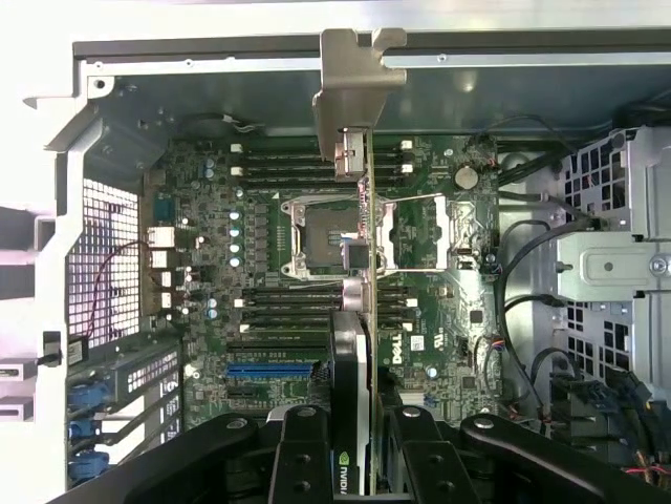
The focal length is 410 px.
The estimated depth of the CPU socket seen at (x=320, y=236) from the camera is 37 cm.
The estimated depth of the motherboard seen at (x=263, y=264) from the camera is 36 cm.
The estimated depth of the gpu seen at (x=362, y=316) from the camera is 15 cm.
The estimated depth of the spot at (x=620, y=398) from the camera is 28 cm.
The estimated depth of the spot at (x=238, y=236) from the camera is 37 cm.
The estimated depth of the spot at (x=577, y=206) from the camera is 35 cm.
